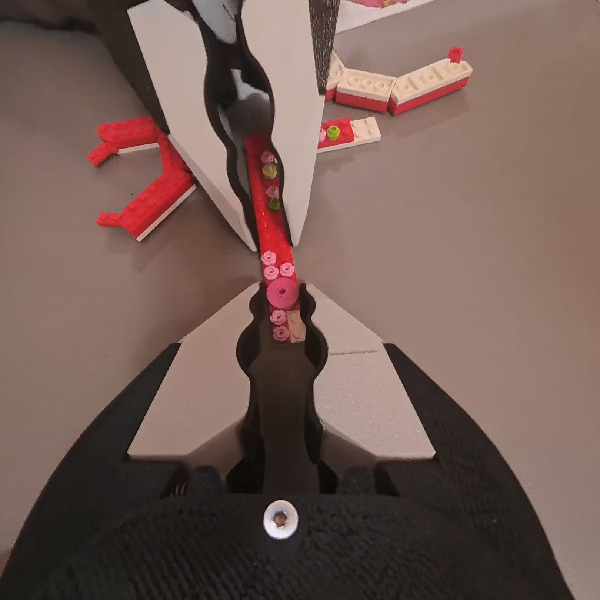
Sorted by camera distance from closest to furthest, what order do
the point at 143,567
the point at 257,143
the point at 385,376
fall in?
the point at 143,567, the point at 385,376, the point at 257,143

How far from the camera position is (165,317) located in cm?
15.5

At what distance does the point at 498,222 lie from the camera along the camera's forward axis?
16.4cm

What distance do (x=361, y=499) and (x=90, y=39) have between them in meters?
0.35

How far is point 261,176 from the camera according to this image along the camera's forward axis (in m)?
0.17

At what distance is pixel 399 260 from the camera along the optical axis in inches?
6.29

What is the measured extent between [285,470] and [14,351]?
15.7cm

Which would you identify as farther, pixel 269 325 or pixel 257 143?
pixel 257 143

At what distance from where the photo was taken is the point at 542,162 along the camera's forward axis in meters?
0.18

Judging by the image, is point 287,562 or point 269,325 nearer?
point 287,562

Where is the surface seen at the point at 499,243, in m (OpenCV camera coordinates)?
(0.101, -0.028, 0.161)

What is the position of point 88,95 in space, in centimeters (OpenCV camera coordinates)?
(-15.5, -14.8, 21.5)

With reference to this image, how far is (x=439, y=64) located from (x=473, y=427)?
0.696 ft

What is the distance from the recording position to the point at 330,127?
18.2 cm

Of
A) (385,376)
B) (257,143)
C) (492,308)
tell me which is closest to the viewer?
(385,376)

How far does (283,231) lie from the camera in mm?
162

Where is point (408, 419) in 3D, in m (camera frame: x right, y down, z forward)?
(0.026, 0.029, 0.071)

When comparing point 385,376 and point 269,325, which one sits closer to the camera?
point 385,376

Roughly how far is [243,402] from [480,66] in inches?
9.84

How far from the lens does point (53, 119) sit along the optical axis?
209 millimetres

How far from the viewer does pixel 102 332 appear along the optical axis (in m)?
0.15

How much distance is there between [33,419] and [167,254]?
107 mm

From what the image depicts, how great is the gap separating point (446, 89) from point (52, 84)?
0.28 metres
